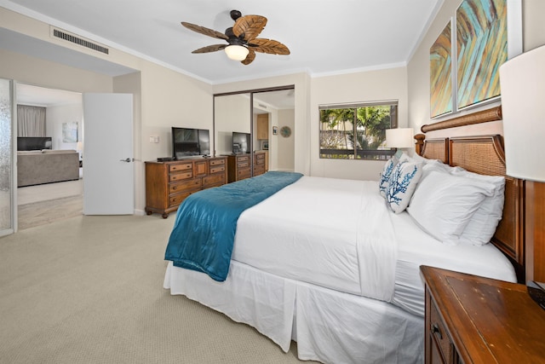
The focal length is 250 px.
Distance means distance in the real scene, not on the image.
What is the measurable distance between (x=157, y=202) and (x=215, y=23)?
9.39ft

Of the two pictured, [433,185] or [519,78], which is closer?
[519,78]

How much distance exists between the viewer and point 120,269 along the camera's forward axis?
7.98ft

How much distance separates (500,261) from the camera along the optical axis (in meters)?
1.10

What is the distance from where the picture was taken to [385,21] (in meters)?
3.01

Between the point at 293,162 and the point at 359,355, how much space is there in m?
4.08

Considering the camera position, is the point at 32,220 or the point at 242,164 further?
the point at 242,164

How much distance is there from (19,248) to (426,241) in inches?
162

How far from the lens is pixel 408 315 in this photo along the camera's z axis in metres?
1.23

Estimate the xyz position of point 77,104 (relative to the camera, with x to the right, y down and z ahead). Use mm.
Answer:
(-7130, -2827, 8945)

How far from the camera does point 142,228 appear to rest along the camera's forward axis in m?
3.62

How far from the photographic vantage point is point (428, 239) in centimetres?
129

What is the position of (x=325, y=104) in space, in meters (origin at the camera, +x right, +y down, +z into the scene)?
(1.06, -1.55, 4.90)

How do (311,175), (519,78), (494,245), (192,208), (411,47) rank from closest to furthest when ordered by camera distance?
(519,78) → (494,245) → (192,208) → (411,47) → (311,175)

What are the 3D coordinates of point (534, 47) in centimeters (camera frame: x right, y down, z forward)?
(121, -62, 113)

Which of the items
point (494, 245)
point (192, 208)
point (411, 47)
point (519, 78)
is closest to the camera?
point (519, 78)

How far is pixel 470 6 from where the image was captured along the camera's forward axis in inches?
70.8

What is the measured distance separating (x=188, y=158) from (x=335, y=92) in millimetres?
3146

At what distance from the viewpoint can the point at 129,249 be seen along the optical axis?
2.91m

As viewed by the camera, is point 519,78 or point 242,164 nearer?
point 519,78

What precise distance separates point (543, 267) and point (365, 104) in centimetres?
418

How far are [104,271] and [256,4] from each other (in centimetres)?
316

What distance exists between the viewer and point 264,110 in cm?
550
